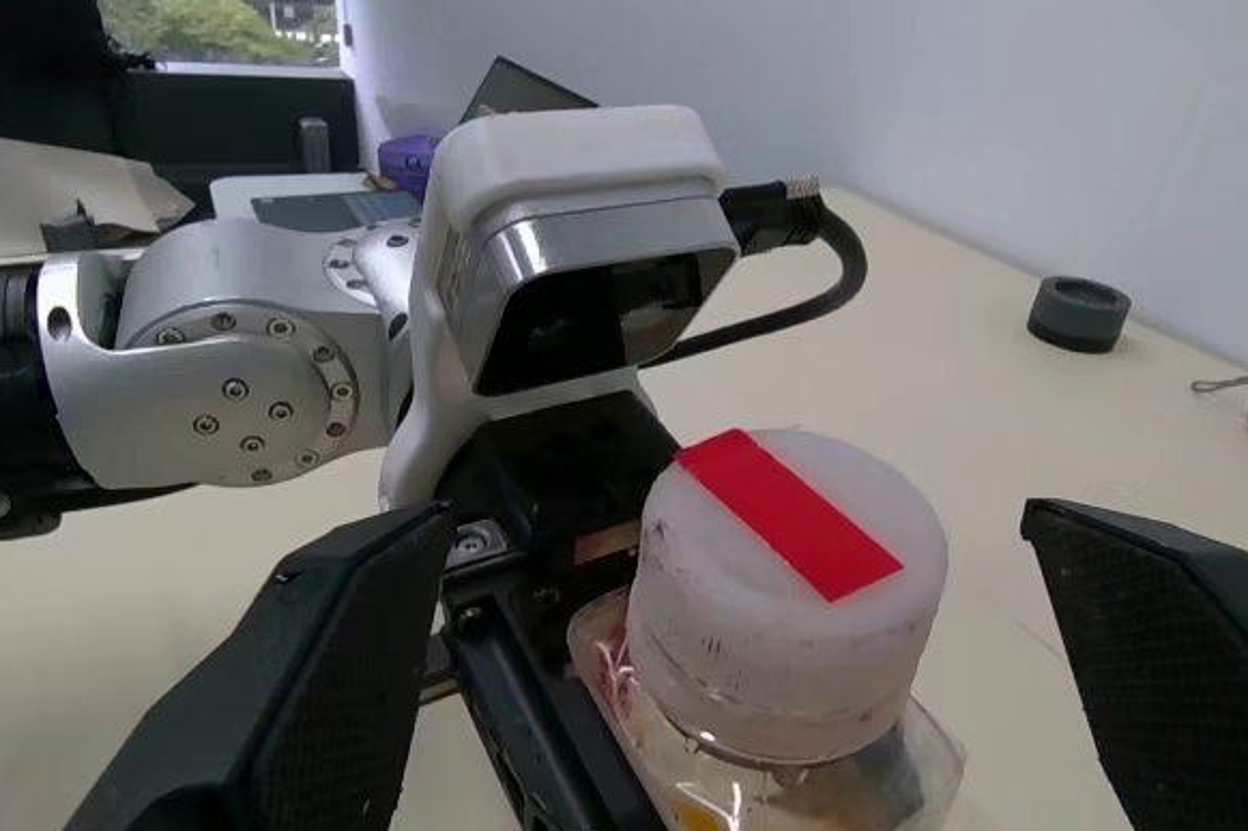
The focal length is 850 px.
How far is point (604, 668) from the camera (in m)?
0.129
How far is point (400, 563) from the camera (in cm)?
8.6
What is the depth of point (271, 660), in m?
0.065
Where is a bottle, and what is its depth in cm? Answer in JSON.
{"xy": [748, 673], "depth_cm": 10.1}
